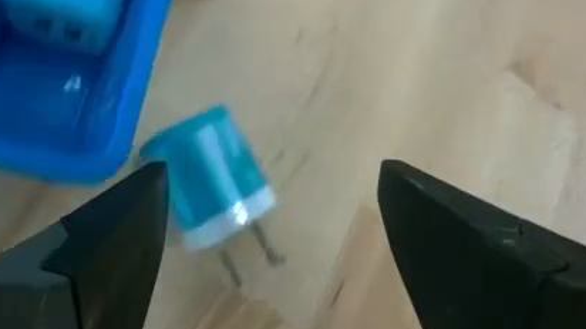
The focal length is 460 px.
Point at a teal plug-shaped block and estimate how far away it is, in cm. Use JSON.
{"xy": [201, 177], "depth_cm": 13.3}
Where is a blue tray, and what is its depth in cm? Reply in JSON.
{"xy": [19, 116], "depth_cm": 14.6}
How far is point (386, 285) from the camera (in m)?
0.170
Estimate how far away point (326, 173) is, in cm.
17.4
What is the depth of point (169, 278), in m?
0.149
